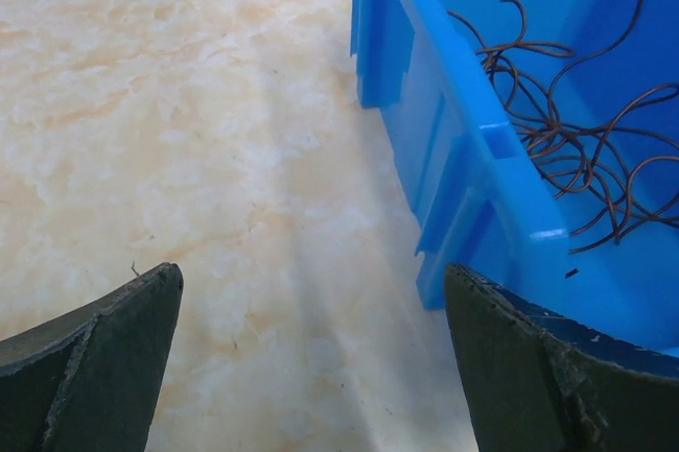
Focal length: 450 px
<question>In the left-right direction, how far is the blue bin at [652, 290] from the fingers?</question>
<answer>16 cm to the right</answer>
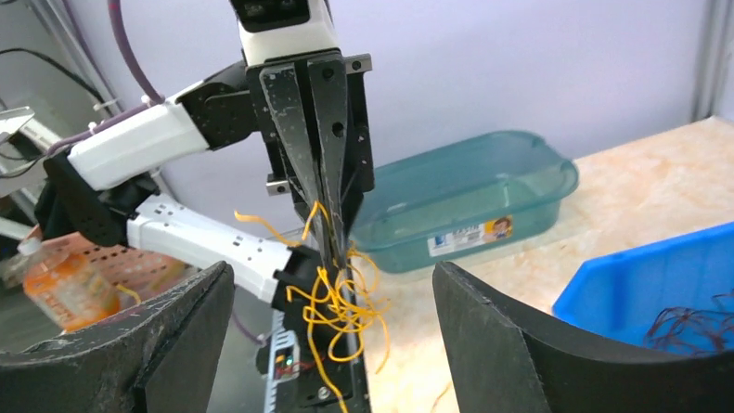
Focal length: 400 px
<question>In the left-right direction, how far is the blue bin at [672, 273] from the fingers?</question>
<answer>34 cm to the right</answer>
